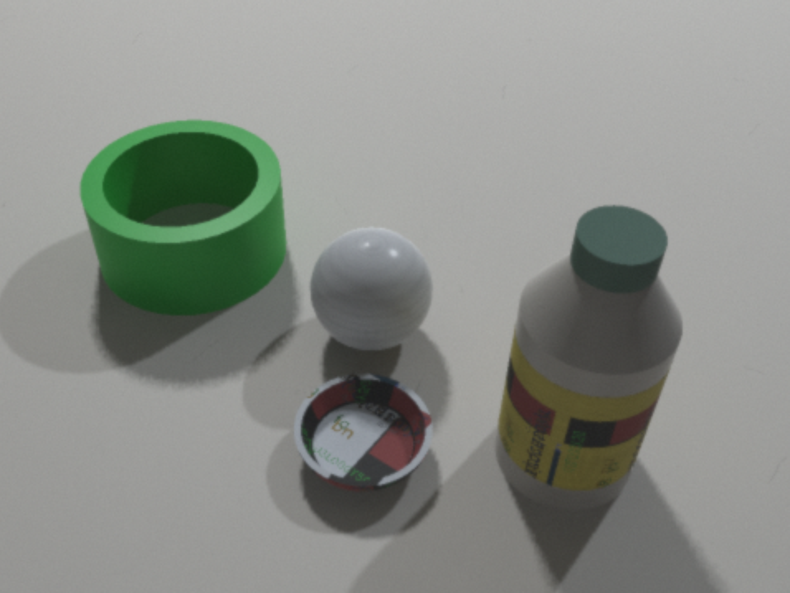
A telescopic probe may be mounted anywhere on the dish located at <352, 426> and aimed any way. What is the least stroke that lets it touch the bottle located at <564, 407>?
1.1 inches
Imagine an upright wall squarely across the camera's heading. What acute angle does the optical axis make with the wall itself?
45 deg
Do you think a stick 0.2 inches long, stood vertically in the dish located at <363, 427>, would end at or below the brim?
yes
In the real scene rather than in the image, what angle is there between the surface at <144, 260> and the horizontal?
90 deg
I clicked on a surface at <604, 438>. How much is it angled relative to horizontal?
90 deg
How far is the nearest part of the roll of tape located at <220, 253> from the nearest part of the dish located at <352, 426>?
3.1 inches
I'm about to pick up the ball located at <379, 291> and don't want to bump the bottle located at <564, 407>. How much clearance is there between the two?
2.0 inches
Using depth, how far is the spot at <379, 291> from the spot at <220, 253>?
3.3 inches
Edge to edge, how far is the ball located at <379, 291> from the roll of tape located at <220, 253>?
1.3 inches
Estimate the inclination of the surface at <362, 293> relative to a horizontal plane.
50 deg
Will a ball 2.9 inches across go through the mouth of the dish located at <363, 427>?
no
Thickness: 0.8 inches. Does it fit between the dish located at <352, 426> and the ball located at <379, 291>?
no
